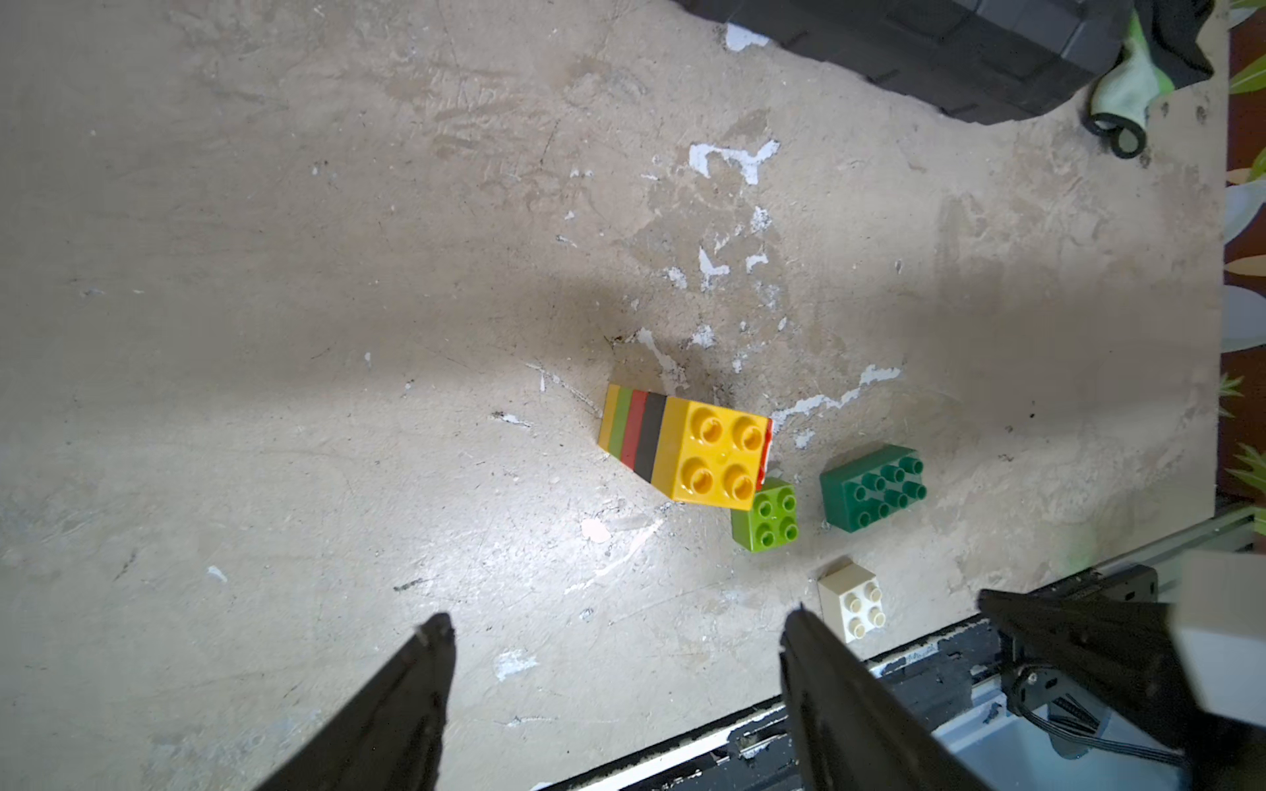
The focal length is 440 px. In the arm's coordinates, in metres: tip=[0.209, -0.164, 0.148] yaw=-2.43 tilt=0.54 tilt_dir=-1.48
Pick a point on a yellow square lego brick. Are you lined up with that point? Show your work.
Yellow square lego brick: pixel (709, 451)
Going straight down, the gripper lands at: (538, 484)
Offset right in the picture ≈ 0.045 m
Offset up in the picture ≈ 0.029 m
Picture right, in the arm's axes = (cos(yaw), sin(yaw)) = (cos(-2.43), sin(-2.43)) = (-0.757, -0.653)
Picture up, in the arm's axes = (-sin(yaw), cos(yaw)) = (0.653, -0.757)
Move = offset right × picture right + offset up × picture up = 0.045 × (-0.757, -0.653) + 0.029 × (0.653, -0.757) = (-0.015, -0.051) m
New position = tip + move = (0.209, -0.164) + (-0.015, -0.051) = (0.194, -0.215) m
Length of the move = √((-0.015)² + (-0.051)²) = 0.053 m
Lined up (within 0.02 m)? 0.053 ≥ 0.02, so no
